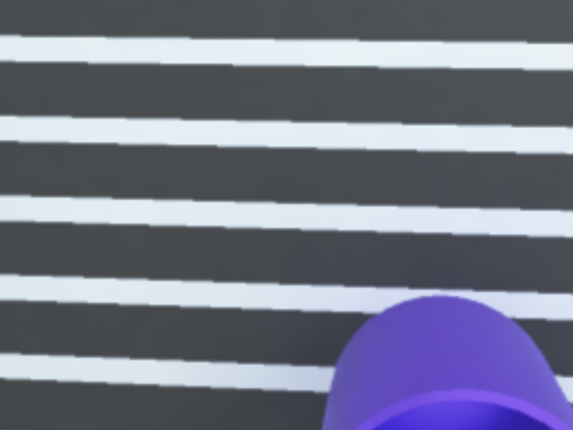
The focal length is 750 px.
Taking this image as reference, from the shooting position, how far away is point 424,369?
0.762 feet

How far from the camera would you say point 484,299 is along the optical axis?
0.994 ft

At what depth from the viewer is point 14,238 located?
1.067 feet

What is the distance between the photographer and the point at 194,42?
30.1 cm
